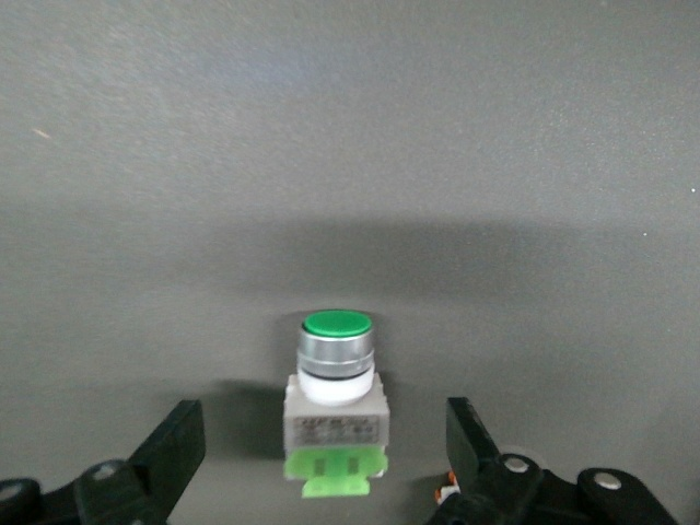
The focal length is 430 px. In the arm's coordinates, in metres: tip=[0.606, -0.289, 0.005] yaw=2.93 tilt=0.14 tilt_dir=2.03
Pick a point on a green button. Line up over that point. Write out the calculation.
Green button: pixel (329, 323)
Going straight down, the gripper lands at: (326, 427)
Offset right in the picture ≈ 0.002 m
Offset up in the picture ≈ 0.042 m
Picture right, in the arm's axes = (cos(yaw), sin(yaw)) = (cos(2.93), sin(2.93)) = (-0.978, 0.210)
Picture up, in the arm's axes = (-sin(yaw), cos(yaw)) = (-0.210, -0.978)
Move = offset right · picture right + offset up · picture up = 0.002 · (-0.978, 0.210) + 0.042 · (-0.210, -0.978) = (-0.011, -0.041) m
Goal = tip + move = (0.606, -0.289) + (-0.011, -0.041) = (0.595, -0.330) m
Distance to move = √((-0.011)² + (-0.041)²) = 0.042 m
Lined up before moving (within 0.02 m)? 0.042 ≥ 0.02, so no
